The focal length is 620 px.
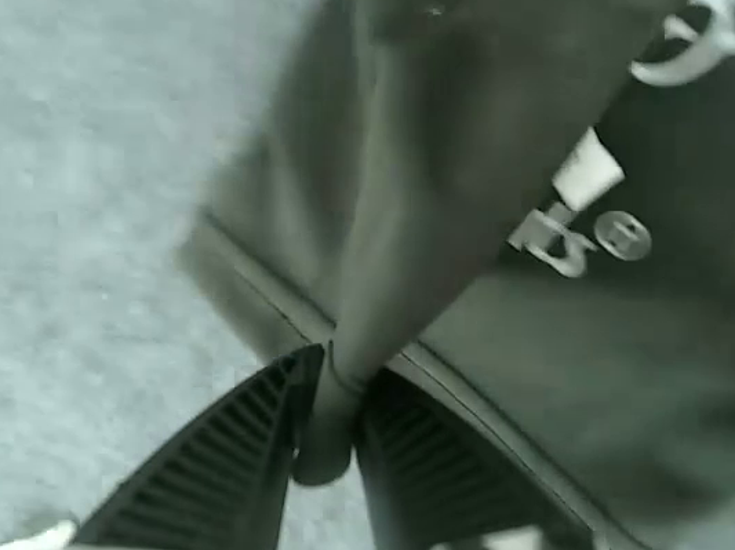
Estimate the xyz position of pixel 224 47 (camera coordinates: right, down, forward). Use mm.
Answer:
(-47, -75, 204)

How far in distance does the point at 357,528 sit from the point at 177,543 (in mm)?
150

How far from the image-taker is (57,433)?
0.243 meters

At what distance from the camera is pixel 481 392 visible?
182mm

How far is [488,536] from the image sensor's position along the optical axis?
0.081 meters

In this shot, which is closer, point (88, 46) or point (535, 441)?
point (535, 441)

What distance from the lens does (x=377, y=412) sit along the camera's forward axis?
0.113m

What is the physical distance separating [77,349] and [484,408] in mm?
152

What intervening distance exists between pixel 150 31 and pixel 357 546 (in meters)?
0.191

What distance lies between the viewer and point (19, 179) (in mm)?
230

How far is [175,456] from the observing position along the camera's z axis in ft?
0.314

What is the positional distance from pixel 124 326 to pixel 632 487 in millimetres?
177

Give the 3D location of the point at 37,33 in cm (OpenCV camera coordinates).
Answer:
(-11.7, -8.6, 21.9)

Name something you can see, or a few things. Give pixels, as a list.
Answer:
- shirt (505,186)

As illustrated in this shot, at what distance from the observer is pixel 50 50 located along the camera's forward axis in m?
0.219

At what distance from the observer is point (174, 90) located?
0.689 ft

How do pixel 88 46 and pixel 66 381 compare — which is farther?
pixel 66 381

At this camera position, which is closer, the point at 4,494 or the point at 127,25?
the point at 127,25
